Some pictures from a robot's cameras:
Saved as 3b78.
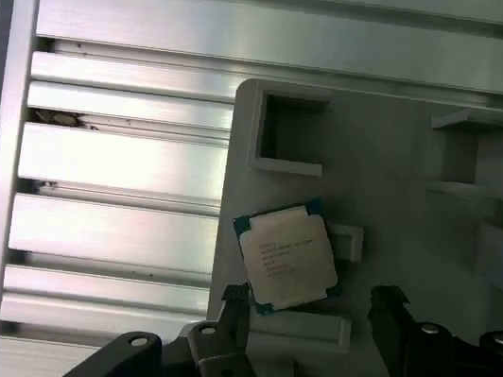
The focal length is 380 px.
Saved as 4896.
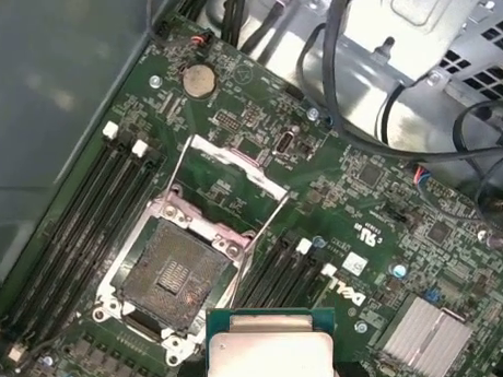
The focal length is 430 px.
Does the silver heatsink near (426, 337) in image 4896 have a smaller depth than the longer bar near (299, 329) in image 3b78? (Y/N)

N

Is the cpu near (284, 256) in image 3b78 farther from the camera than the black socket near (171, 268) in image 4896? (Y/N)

N

